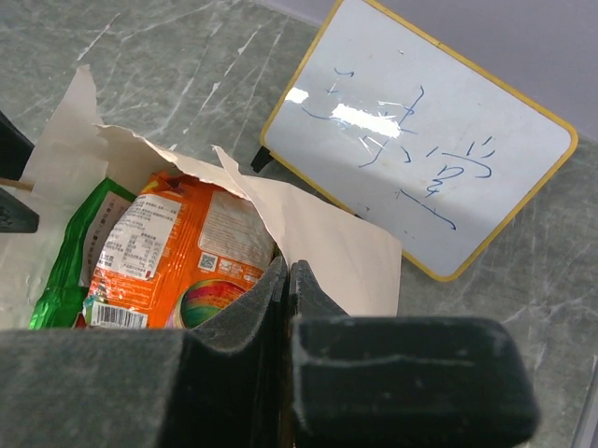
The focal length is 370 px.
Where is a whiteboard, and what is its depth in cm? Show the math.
Pixel: (409, 135)
Edge pixels: (297, 70), (517, 211)
Size in the image = √((517 − 297)² + (211 − 70)²) = 261 px
Actual size ≈ 29.8 cm
Depth = focal length × actual size / size in the image = 370 × 29.8 / 261 = 42.2 cm
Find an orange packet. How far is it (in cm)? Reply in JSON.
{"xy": [192, 245], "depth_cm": 25.8}
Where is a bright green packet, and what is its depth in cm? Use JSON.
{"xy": [59, 305], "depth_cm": 25.1}
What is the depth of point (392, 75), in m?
0.409
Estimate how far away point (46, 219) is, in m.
0.255
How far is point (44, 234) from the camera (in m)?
0.254
